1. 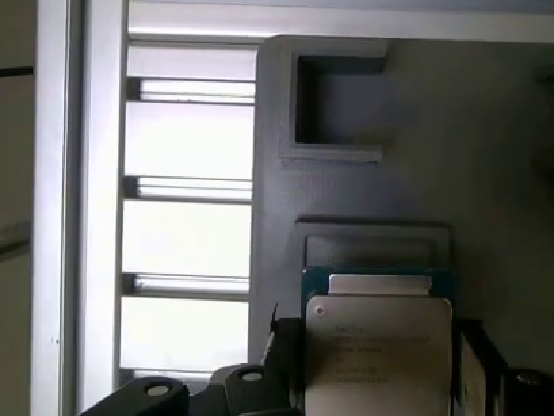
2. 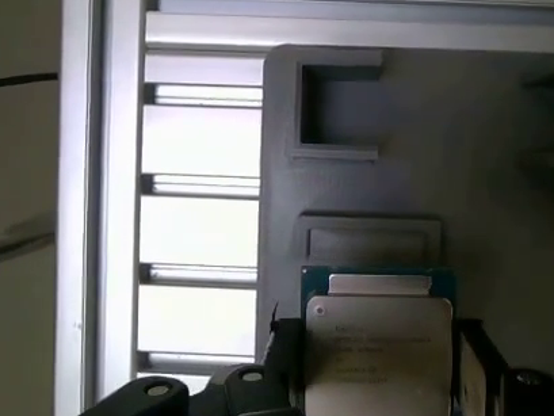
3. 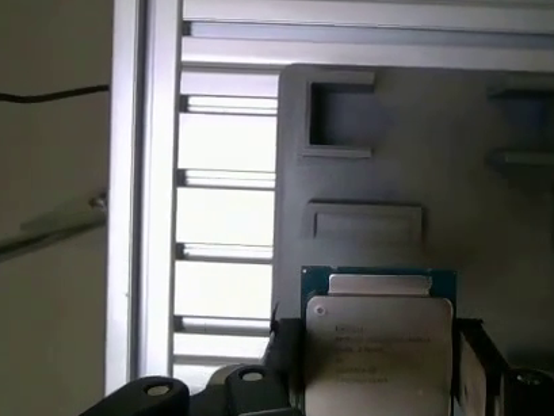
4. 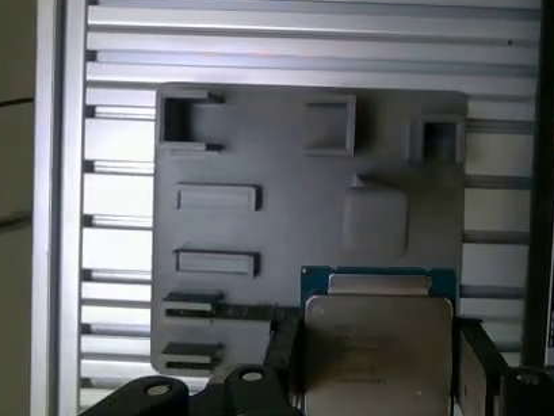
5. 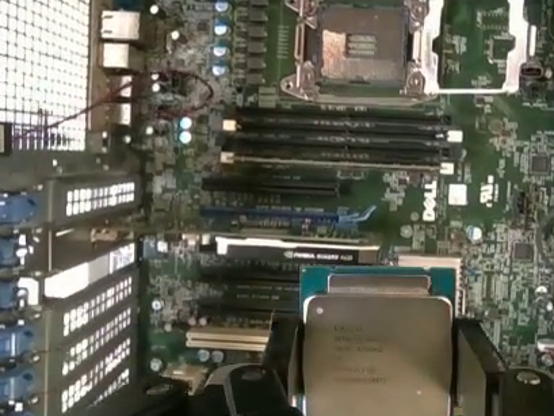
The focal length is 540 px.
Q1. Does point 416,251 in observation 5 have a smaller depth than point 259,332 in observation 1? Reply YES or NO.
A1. NO

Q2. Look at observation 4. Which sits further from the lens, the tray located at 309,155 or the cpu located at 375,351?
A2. the tray

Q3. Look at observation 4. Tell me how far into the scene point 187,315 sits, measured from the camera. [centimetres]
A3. approx. 37.3 cm

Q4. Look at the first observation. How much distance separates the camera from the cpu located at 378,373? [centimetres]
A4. approx. 15.4 cm

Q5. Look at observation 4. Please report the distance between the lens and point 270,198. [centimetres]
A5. approx. 37.9 cm

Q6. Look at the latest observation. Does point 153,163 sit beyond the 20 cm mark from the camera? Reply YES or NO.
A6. YES

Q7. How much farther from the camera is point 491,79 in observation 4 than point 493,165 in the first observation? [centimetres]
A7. 15.9 cm

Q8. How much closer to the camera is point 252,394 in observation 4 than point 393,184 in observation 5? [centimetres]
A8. 24.0 cm

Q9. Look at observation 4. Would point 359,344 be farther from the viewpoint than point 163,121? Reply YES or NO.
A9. NO

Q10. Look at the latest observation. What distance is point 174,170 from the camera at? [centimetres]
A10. approx. 36.8 cm

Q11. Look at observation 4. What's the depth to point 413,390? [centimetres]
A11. approx. 15.5 cm

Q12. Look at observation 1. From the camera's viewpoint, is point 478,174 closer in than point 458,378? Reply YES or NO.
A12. NO

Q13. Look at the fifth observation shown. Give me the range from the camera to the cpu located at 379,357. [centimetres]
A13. approx. 15.6 cm

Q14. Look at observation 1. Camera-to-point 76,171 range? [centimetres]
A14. approx. 22.8 cm

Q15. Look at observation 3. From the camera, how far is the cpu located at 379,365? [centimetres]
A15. approx. 15.5 cm

